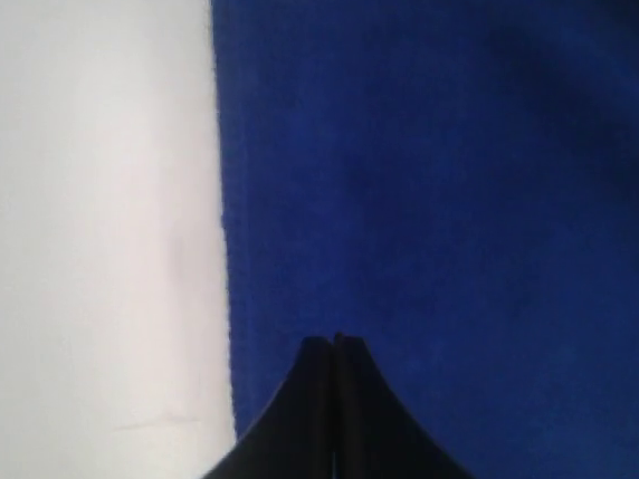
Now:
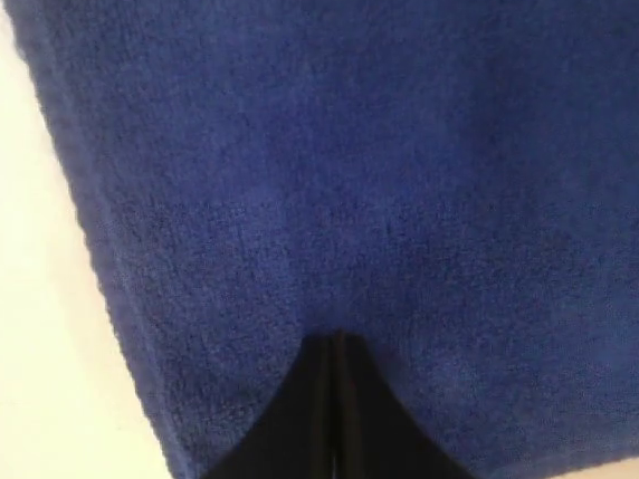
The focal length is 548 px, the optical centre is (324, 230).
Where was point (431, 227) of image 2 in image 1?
[453, 408]
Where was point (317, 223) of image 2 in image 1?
hidden
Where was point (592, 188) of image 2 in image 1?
[563, 390]
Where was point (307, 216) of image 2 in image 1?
hidden
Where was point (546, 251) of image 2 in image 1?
[531, 431]
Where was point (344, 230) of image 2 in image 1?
hidden
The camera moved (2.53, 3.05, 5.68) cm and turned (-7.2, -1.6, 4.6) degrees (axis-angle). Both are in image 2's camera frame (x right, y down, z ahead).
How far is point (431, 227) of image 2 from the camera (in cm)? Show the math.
Same point in image 1: (453, 408)
Lens distortion: small
Without the rotation = (453, 408) rotated by (7.2, 1.6, -4.6) degrees = (476, 324)
Disparity in y = 324 - 227 = 97 px
Pixels from centre = 324 - 230 = 94 px
Depth = (focal length * move down - pixels from centre * move ahead) / disparity = (548 * 3.05 - 94 * 5.68) / 97 = (1671.4 - 533.92) / 97 = 1137.48 / 97 = 11.7 cm
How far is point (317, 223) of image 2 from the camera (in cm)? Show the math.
Same point in image 1: hidden, so can't triangulate
Depth by eye ≈ 11.7 cm
